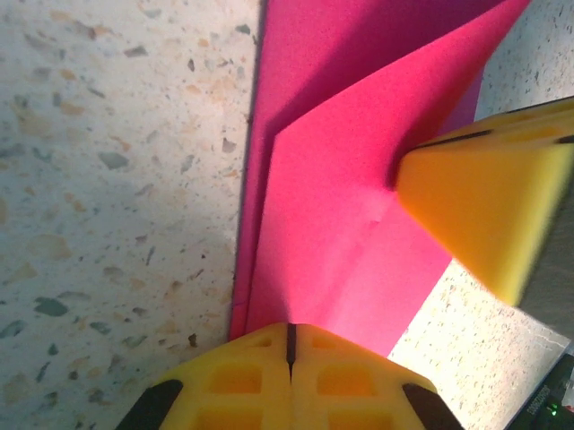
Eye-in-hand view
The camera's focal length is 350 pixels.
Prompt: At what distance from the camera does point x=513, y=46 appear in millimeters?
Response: About 131 mm

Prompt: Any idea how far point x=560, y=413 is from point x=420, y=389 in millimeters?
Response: About 402 mm

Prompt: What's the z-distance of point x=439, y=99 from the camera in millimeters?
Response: About 100 mm

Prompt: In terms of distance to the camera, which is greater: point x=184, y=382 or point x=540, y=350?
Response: Point x=540, y=350

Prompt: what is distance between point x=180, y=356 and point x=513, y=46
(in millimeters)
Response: About 155 mm

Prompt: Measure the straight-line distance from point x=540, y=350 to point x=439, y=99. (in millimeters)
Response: About 321 mm

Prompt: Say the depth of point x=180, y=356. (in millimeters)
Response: About 76 mm

